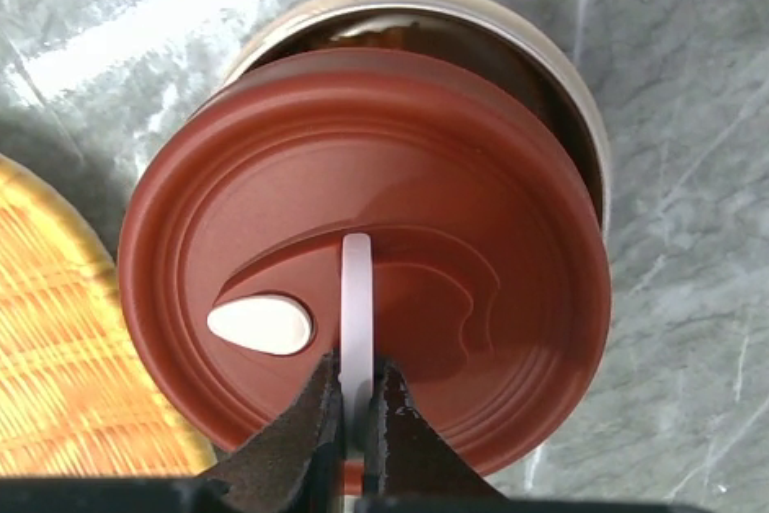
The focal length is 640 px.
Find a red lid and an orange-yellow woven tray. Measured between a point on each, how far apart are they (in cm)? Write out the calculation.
Red lid: pixel (391, 146), depth ~ 12.8 cm
Orange-yellow woven tray: pixel (7, 371), depth ~ 25.8 cm
Gap across the image ~ 16.8 cm
Depth gap = 25.8 - 12.8 = 13.0 cm
Distance = sqrt(gap across the image**2 + depth gap**2) = sqrt(16.8**2 + 13.0**2) = 21.2 cm
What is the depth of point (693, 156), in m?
0.211
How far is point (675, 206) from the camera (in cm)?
22.0
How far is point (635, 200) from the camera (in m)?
0.219
